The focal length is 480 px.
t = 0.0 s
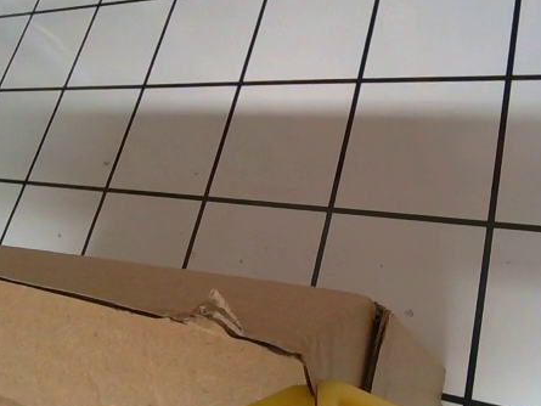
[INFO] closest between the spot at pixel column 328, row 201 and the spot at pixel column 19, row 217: The spot at pixel column 328, row 201.
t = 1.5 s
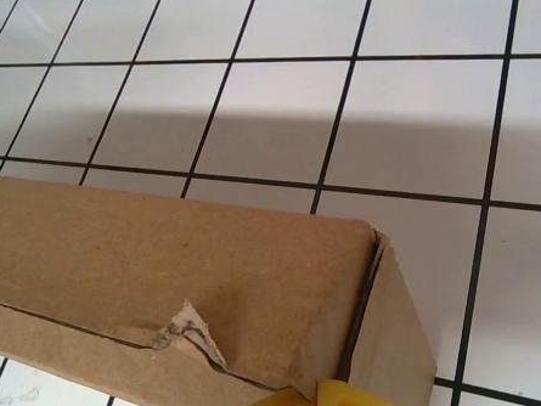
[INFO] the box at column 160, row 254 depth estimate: 11.6 cm.
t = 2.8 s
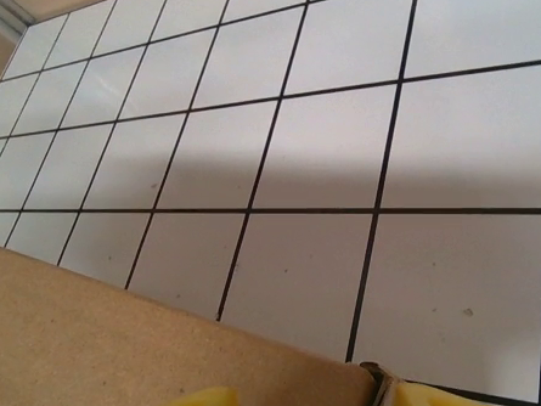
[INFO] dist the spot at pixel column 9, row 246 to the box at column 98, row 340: 42.1 cm.
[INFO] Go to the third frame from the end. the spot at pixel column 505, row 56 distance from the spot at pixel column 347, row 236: 15.6 cm.
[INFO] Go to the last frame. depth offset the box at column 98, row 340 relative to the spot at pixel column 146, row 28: -41.4 cm.
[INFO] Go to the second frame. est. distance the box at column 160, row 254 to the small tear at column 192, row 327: 3.0 cm.
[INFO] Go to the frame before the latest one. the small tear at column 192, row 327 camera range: 9.0 cm.
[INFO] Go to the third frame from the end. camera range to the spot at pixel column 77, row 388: 14.3 cm.
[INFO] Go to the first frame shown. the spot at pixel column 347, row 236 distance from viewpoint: 30.3 cm.
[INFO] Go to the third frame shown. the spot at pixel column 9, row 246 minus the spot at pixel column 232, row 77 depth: 7.0 cm.
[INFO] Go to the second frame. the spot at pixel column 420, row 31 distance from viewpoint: 32.5 cm.
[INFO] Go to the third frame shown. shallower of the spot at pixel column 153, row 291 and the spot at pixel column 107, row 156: The spot at pixel column 153, row 291.
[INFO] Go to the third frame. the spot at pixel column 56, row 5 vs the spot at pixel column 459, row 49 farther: The spot at pixel column 56, row 5.
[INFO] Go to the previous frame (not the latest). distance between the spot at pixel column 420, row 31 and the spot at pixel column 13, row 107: 37.0 cm.
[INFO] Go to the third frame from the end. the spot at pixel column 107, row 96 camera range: 45.5 cm.
